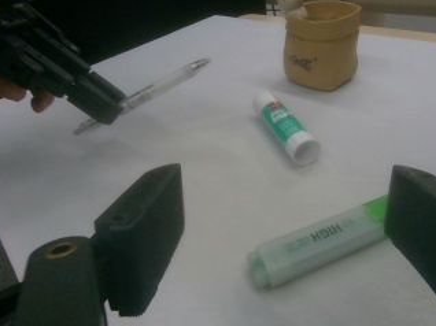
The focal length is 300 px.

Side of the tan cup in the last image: right.
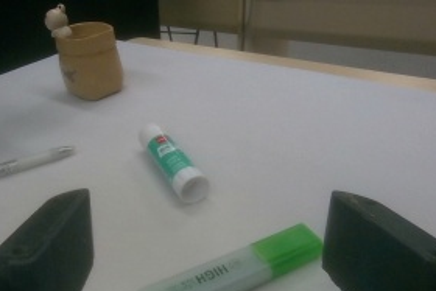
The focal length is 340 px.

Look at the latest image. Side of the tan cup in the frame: left.
